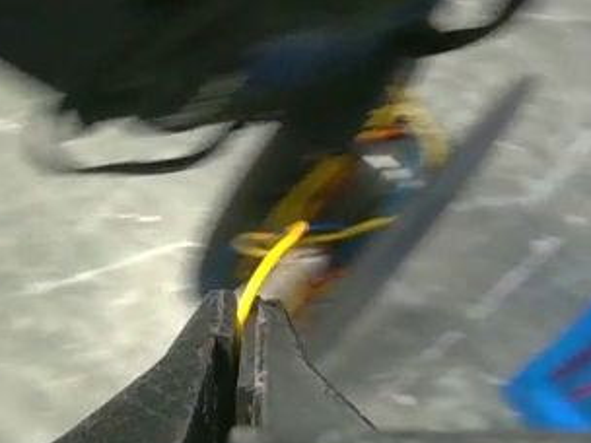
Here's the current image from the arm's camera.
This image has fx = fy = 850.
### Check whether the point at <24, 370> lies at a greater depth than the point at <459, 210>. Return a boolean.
false

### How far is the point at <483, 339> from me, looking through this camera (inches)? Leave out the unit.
22.1

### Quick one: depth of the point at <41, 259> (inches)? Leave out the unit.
21.4

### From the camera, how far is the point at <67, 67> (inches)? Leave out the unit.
7.6

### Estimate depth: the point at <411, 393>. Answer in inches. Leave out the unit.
21.1

